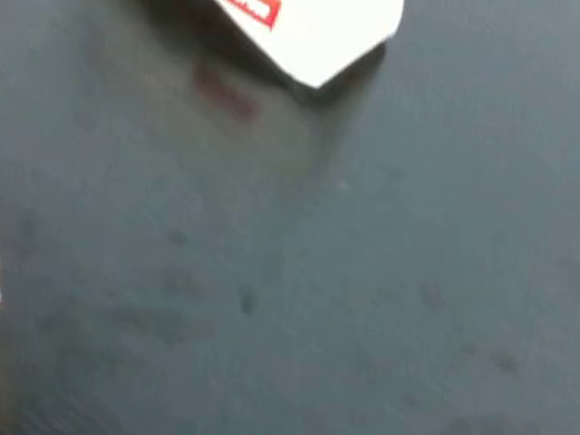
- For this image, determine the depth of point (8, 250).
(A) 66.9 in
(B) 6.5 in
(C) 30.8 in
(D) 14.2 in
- D
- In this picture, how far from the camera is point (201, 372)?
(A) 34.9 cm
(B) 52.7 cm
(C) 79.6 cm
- A
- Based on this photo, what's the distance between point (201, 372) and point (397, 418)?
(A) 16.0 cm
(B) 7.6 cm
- B
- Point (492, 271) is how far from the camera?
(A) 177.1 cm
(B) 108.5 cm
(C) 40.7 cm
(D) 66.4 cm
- C
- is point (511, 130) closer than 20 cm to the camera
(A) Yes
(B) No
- B
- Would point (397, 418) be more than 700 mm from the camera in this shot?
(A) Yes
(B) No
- B
